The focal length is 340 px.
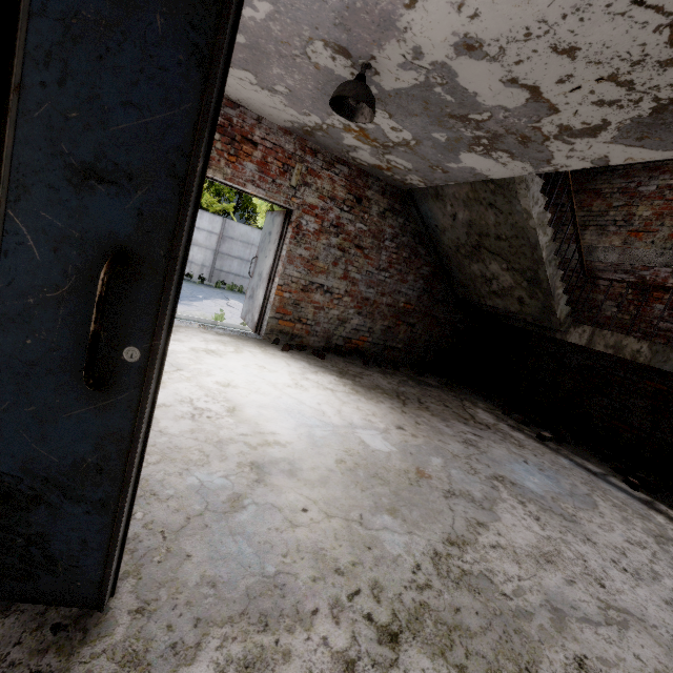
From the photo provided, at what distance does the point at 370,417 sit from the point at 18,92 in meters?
3.52

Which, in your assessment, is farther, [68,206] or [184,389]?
[184,389]

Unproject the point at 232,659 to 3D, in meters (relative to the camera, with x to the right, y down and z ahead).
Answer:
(-0.37, 1.16, 1.21)

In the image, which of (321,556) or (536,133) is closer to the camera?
(321,556)

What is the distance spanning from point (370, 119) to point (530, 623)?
12.5 ft

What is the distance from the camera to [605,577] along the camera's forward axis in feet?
7.50

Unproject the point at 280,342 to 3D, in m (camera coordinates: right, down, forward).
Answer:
(-0.99, 0.10, 5.91)

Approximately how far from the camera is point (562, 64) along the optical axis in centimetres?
230

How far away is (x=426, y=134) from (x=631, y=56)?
2.00m

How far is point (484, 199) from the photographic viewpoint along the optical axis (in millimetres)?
4926

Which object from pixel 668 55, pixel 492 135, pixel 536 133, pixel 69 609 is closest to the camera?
pixel 69 609

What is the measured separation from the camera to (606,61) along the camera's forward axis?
7.11 ft

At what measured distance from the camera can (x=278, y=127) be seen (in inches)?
193

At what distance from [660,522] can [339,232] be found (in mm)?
5458

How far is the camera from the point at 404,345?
7273 mm

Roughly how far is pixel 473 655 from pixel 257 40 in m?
4.60

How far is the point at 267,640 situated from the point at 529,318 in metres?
6.15

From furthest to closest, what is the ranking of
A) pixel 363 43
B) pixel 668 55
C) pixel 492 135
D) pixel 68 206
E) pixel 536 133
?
pixel 492 135 > pixel 536 133 > pixel 363 43 > pixel 668 55 > pixel 68 206

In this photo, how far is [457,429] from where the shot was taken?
169 inches

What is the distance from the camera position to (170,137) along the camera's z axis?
0.93 meters

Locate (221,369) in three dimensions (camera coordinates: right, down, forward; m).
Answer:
(-1.32, 0.38, 3.85)

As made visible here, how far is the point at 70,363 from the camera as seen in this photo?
3.38 ft
